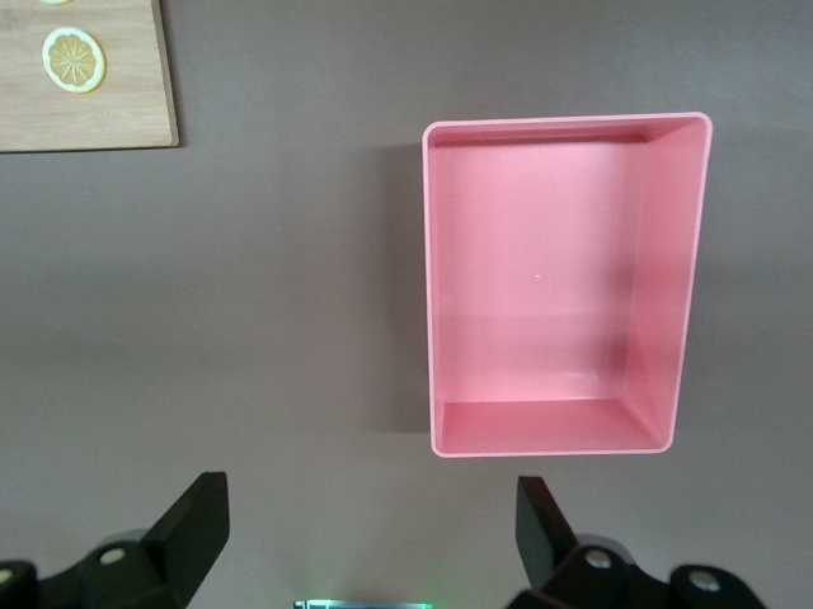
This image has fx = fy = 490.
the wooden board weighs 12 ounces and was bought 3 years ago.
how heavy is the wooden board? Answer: the wooden board weighs 12 ounces.
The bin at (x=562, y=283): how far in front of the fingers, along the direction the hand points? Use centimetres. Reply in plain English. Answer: Something like 39.0 cm.
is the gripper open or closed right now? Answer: it's open, with a wide gap between the two black fingers.
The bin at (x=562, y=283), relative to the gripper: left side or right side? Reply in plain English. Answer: From what I can see, right.
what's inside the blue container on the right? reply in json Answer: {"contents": "nothing, it's empty", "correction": "the container is pink, not blue"}
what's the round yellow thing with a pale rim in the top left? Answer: it looks like a slice of lemon.
